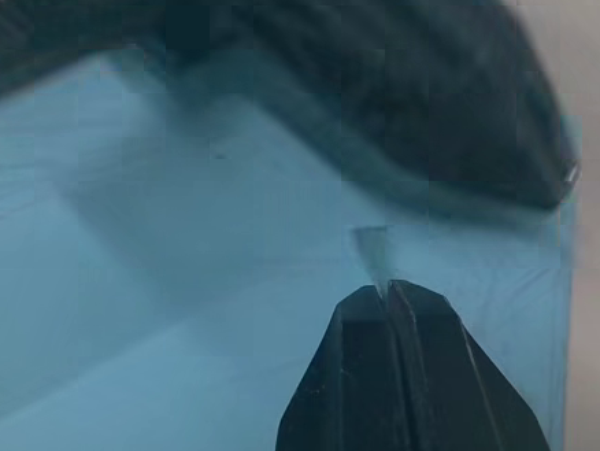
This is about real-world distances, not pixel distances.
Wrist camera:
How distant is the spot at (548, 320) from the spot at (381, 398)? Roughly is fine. 5 cm
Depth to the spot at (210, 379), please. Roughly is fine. Close to 10 cm.
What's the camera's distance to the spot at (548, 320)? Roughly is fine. Depth: 10 cm.
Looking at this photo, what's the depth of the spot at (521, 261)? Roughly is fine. Roughly 10 cm from the viewpoint.
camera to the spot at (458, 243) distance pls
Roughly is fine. 10 cm, roughly.
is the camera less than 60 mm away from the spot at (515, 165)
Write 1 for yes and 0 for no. 0
